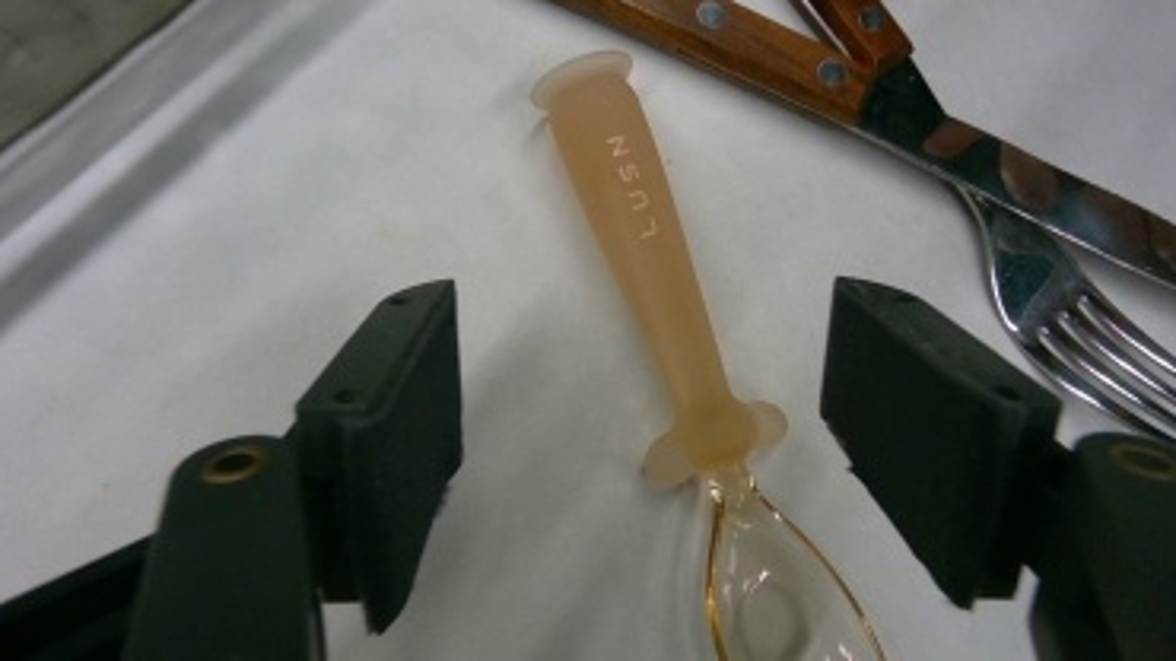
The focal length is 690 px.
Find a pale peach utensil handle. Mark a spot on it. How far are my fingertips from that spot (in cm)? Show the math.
Where the fingertips would meet: at (649, 325), depth ≈ 11.4 cm
Pale peach utensil handle: at (583, 93), depth ≈ 13.5 cm
Ahead = object depth - fingertip depth = 13.5 - 11.4 = 2.1 cm
Right of the fingertips ≈ -1.1 cm
Down from the fingertips ≈ -4.4 cm
Distance = √(ahead² + right² + down²) = √(2.1² + (-1.1)² + (-4.4)²) = 5.0 cm
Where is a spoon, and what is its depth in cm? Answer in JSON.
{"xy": [780, 605], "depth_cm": 12.8}
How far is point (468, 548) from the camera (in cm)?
12.3
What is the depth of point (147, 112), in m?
0.133
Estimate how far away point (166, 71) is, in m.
0.135
